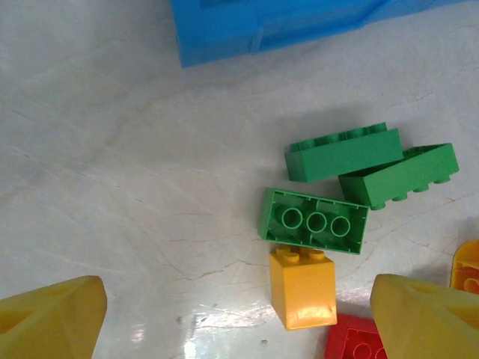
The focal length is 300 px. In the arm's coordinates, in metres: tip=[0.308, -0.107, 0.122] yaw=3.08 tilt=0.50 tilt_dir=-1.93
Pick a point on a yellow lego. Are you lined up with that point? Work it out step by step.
Yellow lego: at (301, 287)
Where the gripper would land: (212, 236)
Error right in the picture ≈ 0.050 m
Error up in the picture ≈ -0.026 m
Picture right, in the arm's axes = (cos(yaw), sin(yaw)) = (cos(3.08), sin(3.08)) = (-0.998, 0.062)
Picture up, in the arm's axes = (-sin(yaw), cos(yaw)) = (-0.062, -0.998)
Move = error right × picture right + error up × picture up = 0.050 × (-0.998, 0.062) + (-0.026) × (-0.062, -0.998) = (-0.048, 0.029) m
Target = tip + move = (0.308, -0.107) + (-0.048, 0.029) = (0.260, -0.078) m
Distance to move = √((-0.048)² + 0.029²) = 0.056 m
Lined up (within 0.02 m)? 0.056 ≥ 0.02, so no
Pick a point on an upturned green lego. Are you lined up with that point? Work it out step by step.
Upturned green lego: at (314, 221)
Where the gripper would land: (212, 236)
Error right in the picture ≈ 0.066 m
Error up in the picture ≈ 0.010 m
Picture right, in the arm's axes = (cos(yaw), sin(yaw)) = (cos(3.08), sin(3.08)) = (-0.998, 0.062)
Picture up, in the arm's axes = (-sin(yaw), cos(yaw)) = (-0.062, -0.998)
Move = error right × picture right + error up × picture up = 0.066 × (-0.998, 0.062) + 0.010 × (-0.062, -0.998) = (-0.066, -0.006) m
Target = tip + move = (0.308, -0.107) + (-0.066, -0.006) = (0.242, -0.113) m
Distance to move = √((-0.066)² + (-0.006)²) = 0.066 m
Lined up (within 0.02 m)? 0.066 ≥ 0.02, so no
